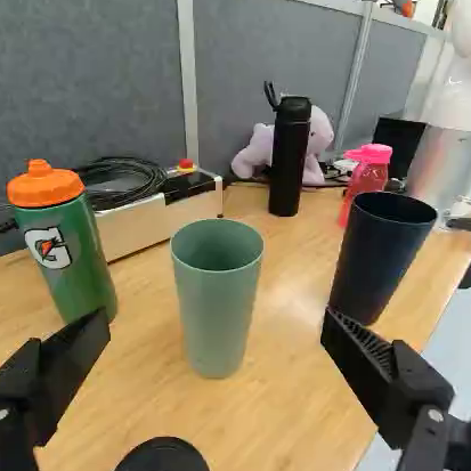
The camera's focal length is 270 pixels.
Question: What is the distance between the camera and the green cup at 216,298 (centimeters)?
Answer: 23.2 cm from the camera.

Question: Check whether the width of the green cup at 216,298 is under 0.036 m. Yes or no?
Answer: No.

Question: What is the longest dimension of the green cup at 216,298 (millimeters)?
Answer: Roughly 175 mm.

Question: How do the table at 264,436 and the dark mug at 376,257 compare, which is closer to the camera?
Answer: The table is in front.

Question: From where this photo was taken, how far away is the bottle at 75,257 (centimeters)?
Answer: Somewhere near 30.0 cm.

